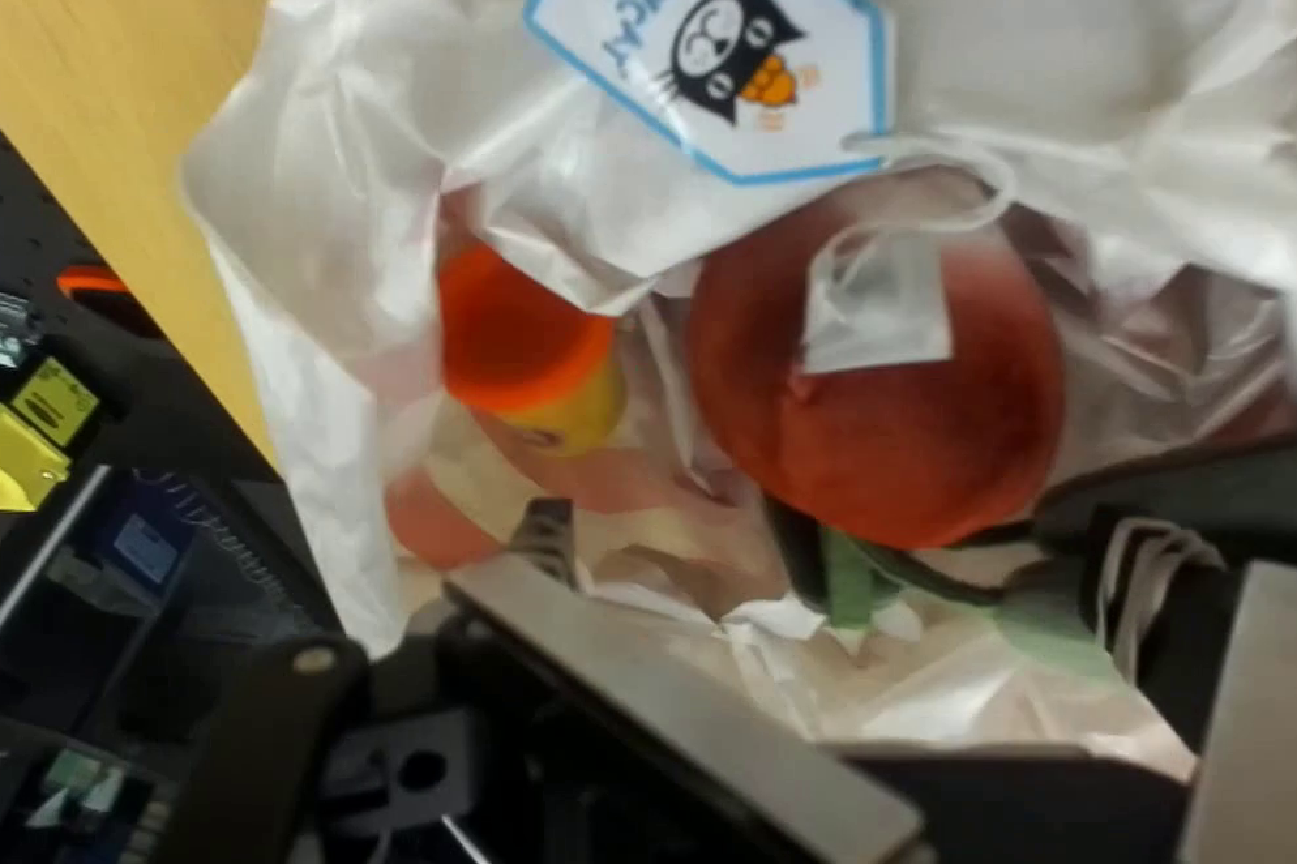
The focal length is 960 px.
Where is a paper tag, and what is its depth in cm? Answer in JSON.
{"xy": [703, 17], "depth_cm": 11.9}
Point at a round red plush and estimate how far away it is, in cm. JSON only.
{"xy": [906, 450], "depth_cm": 16.1}
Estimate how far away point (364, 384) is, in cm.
19.6
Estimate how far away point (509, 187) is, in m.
0.174
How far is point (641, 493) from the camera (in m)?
0.246
